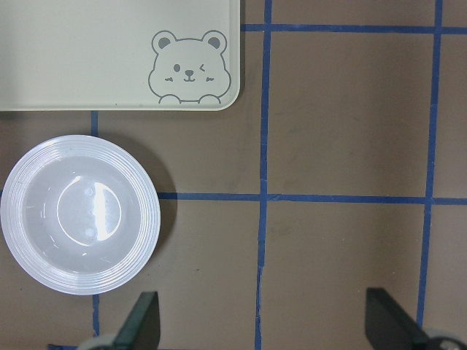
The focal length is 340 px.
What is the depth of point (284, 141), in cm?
48.6
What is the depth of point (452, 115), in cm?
47.8
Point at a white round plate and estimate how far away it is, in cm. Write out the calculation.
Position in the image: (80, 211)
Edges: (44, 142), (116, 286)
Apparent size = √((116 − 44)² + (286 − 142)²) = 161 px
Real size ≈ 22.2 cm
Depth = focal length × real size ÷ apparent size = 340 × 22.2 ÷ 161 = 46.9 cm
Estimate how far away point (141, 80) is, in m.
0.48
